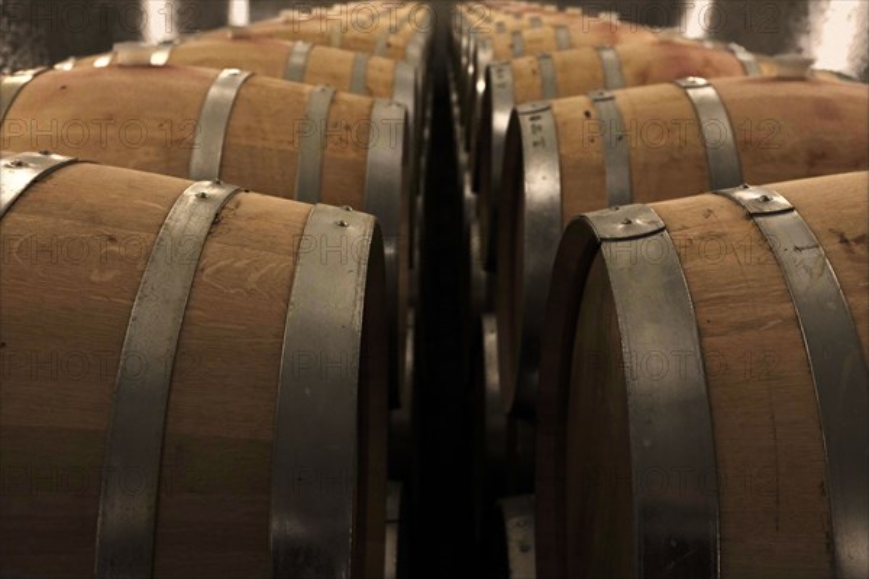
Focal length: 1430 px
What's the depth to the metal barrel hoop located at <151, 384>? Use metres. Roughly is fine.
1.2
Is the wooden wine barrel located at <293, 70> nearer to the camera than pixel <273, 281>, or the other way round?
pixel <273, 281>
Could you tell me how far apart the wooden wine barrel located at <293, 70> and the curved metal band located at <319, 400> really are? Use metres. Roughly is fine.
1.2
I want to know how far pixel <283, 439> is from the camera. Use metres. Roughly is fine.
1.2
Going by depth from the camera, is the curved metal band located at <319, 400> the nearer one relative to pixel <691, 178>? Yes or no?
yes
